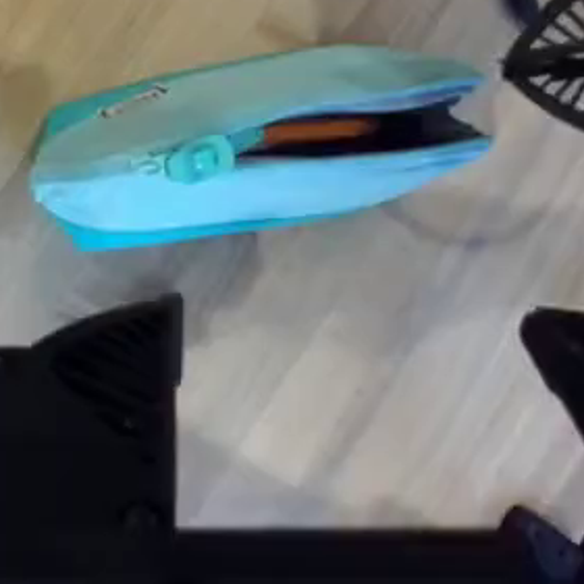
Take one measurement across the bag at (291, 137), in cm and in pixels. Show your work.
Real span ≈ 22.2 cm
Edge pixels: (32, 179), (447, 113)
Span in the image = √((447 - 32)² + (179 - 113)²) = 420 px
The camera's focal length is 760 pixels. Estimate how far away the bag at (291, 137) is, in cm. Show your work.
Distance from the camera = focal length · real span / span in the image = 760 · 22.2 / 420 = 40.2 cm
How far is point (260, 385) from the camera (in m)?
0.447
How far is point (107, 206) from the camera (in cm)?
35.7
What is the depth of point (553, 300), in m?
0.508
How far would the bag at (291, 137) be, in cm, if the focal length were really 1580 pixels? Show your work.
Distance from the camera = focal length · real span / span in the image = 1580 · 22.2 / 420 = 83.5 cm
